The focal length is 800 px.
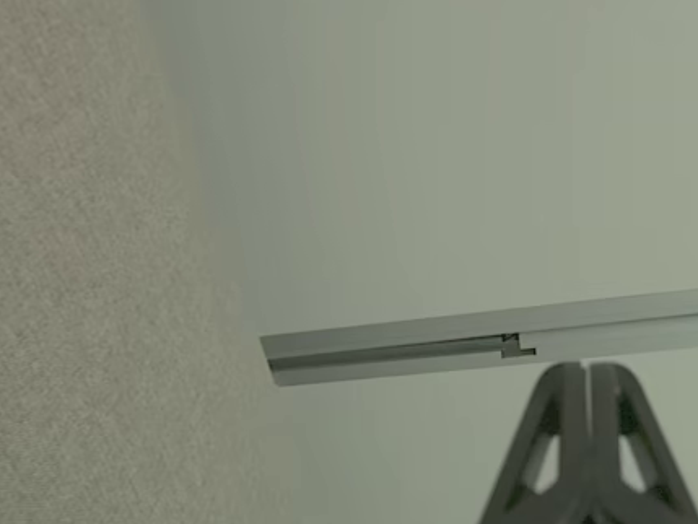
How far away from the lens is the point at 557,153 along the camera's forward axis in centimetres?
68.9

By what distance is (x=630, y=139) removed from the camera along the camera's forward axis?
675mm

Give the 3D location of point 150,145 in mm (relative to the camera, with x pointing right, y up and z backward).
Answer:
(-74, 44, -353)

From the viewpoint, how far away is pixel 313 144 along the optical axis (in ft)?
2.36

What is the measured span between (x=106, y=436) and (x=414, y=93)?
1.517ft

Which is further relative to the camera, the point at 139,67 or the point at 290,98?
the point at 290,98

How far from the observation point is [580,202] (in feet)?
2.31

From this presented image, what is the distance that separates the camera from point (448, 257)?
74.8 cm

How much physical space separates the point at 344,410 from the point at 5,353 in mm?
613

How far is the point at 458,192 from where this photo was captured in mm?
719

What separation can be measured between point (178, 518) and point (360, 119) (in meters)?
0.44

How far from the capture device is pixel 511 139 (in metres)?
0.69

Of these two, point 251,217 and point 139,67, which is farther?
point 251,217

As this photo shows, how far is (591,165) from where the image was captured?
68.8cm

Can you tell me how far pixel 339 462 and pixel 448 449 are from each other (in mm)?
114

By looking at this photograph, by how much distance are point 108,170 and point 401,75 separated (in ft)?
1.32

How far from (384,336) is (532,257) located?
0.17 metres

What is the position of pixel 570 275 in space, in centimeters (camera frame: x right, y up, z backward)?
(20.3, -1.2, -73.9)

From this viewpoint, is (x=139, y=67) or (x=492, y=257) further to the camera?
(x=492, y=257)

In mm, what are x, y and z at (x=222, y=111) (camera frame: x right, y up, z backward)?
(-96, 120, -718)

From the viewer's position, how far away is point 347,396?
2.739 feet
